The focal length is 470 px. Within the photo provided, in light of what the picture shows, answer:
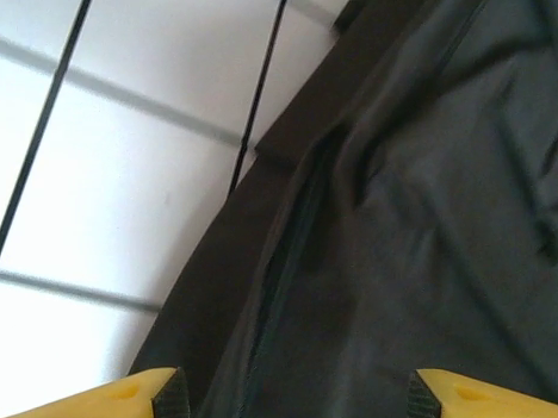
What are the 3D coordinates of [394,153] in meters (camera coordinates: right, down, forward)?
(0.055, -0.027, 0.225)

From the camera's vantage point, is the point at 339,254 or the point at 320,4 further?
the point at 320,4

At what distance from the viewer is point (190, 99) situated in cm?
26.0

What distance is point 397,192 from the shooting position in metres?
0.230

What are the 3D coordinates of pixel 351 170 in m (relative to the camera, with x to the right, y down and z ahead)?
(0.034, -0.018, 0.220)

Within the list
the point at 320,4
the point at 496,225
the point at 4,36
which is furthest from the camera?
the point at 320,4

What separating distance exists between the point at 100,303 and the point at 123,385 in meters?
0.161

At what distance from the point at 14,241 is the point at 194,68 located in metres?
0.127

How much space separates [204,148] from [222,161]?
12 mm

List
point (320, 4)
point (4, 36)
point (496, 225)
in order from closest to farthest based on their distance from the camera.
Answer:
point (4, 36) → point (496, 225) → point (320, 4)

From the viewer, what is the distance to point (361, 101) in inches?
8.52

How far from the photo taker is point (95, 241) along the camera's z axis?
0.232 metres

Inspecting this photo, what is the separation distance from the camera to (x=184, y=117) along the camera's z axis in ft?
0.844

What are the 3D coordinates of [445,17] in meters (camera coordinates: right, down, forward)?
(0.079, -0.092, 0.224)

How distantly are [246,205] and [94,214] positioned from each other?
0.248 feet

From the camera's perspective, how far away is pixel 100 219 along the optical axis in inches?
9.20

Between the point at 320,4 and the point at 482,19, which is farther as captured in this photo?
the point at 320,4

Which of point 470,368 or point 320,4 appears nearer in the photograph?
point 470,368

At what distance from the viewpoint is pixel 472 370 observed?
0.815ft

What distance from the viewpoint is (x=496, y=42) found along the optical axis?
0.794 ft

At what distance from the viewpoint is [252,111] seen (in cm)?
27.6

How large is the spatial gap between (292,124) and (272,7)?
8.0cm

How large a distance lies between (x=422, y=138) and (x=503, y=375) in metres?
0.140
